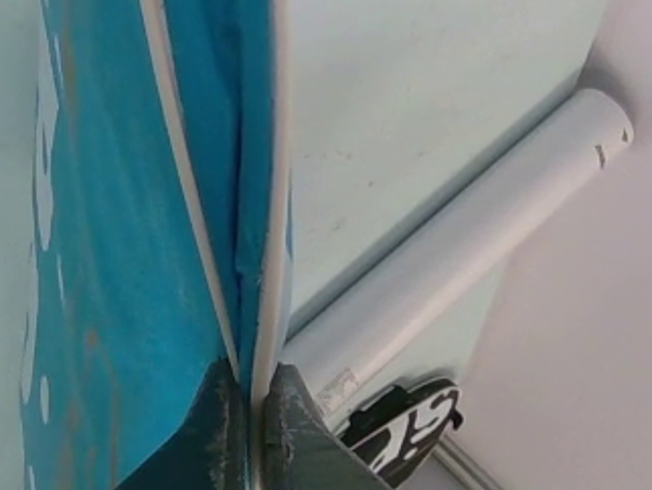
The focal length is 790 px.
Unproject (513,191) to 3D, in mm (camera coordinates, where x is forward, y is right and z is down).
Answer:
(654, 150, -42)

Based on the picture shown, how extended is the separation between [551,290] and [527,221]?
0.221 m

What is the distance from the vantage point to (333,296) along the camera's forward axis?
0.633 m

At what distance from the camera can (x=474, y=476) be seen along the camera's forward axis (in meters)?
1.115

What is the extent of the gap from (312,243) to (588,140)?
0.867ft

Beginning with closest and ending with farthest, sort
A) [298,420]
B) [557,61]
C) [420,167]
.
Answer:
[298,420], [420,167], [557,61]

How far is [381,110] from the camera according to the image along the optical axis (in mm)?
528

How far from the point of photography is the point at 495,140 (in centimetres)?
66.5

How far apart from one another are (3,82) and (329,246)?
1.000ft

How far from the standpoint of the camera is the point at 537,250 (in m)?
0.847

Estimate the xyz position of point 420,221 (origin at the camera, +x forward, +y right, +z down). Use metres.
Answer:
(0.660, 0.076, -0.018)

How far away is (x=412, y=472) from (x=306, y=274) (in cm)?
55.6

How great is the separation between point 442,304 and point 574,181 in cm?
15.5

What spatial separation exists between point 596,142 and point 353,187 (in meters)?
0.241

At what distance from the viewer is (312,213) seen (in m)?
0.544

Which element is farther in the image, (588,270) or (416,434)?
(416,434)

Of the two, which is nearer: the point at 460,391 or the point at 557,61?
the point at 557,61

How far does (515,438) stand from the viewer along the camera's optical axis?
3.366ft

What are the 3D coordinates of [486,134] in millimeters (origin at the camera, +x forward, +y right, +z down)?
(649, 128, -87)

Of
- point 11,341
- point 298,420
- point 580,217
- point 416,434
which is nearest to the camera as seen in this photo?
point 298,420

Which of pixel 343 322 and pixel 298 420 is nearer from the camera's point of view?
pixel 298 420

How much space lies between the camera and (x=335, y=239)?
0.586 m

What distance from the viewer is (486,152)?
26.33 inches
